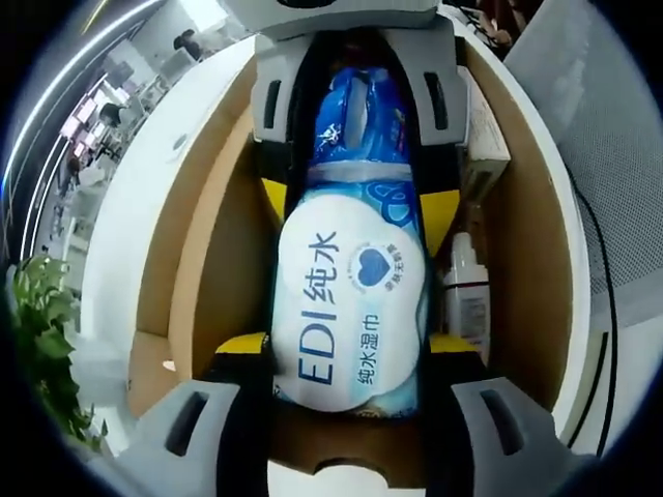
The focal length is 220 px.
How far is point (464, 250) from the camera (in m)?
0.12
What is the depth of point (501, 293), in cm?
10.4
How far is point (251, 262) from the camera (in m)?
0.11
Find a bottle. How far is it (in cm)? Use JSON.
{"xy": [466, 282], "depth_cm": 11.3}
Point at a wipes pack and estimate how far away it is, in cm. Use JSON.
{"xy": [348, 323], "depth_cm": 9.1}
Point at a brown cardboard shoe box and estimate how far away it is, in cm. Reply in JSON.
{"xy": [203, 295], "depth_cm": 8.3}
